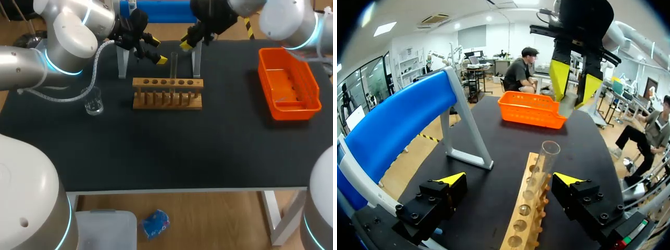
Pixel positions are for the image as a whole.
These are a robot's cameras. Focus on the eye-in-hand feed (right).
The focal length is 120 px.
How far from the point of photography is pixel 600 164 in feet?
1.006

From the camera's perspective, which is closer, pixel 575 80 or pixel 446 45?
pixel 575 80

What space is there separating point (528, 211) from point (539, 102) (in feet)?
1.647

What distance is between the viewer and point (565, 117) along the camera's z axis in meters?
0.112

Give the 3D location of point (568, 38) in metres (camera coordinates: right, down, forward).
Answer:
(0.080, -0.112, 0.103)

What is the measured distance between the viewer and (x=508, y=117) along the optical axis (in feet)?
1.666

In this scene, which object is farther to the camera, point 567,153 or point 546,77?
point 546,77

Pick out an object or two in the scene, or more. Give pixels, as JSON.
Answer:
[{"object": "blue stand", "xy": [391, 132]}]

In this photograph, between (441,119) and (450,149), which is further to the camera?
(450,149)

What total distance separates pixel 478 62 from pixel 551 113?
8.123 feet

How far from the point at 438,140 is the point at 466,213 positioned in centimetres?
159.3

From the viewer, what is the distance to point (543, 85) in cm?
272.7

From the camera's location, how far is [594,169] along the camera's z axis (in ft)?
0.962

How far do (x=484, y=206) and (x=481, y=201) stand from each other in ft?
0.049

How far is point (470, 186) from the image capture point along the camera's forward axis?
276 mm

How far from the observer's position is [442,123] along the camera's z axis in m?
0.276

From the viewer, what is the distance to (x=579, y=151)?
1.204ft

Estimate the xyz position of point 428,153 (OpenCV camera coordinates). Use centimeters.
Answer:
(-102.0, 36.6, 134.6)
